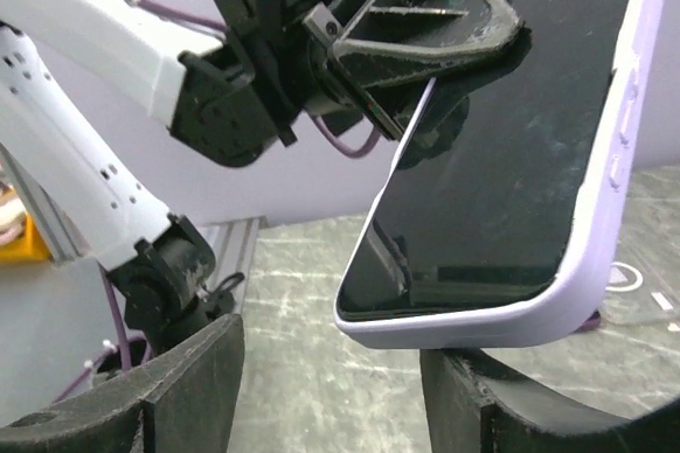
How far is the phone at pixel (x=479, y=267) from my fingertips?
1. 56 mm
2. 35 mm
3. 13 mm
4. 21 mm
1. 56 mm
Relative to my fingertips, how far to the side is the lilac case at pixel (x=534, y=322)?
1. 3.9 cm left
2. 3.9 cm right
2. 3.9 cm right
